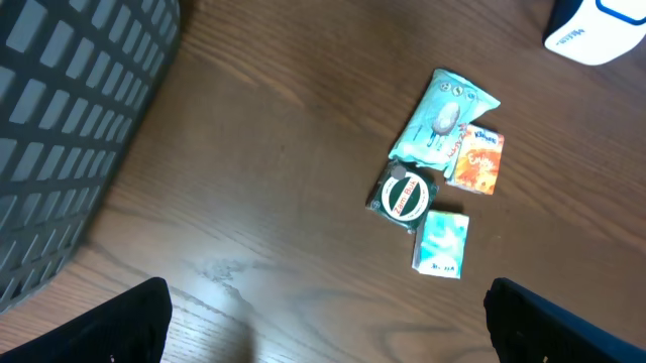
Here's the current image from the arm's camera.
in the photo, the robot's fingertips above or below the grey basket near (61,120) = Below.
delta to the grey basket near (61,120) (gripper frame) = Left 17.6 cm / up 1.4 cm / forward 14.1 cm.
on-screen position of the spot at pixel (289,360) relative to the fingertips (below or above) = Below.
